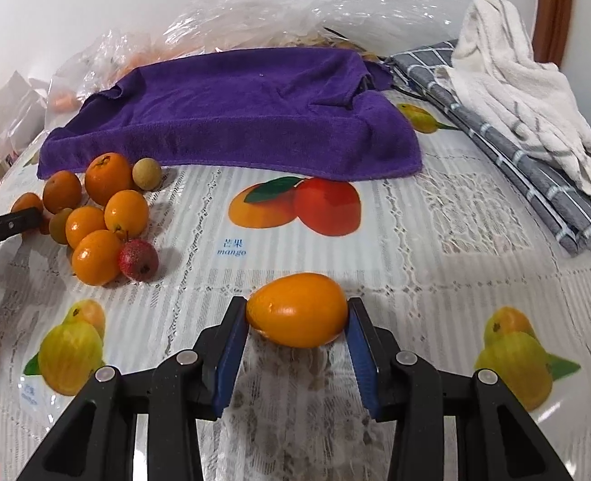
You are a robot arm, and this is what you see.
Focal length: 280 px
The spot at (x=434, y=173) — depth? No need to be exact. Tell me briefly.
Estimated at 19 centimeters.

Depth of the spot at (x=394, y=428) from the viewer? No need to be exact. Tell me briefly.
Estimated at 9 centimeters.

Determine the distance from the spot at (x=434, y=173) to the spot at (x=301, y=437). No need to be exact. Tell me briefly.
19 centimeters or so.

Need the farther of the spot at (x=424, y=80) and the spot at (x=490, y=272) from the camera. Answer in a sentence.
The spot at (x=424, y=80) sits farther back.

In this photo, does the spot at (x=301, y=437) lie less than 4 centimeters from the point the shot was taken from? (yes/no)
No

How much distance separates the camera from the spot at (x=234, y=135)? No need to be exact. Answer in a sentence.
The spot at (x=234, y=135) sits about 19 centimeters away.

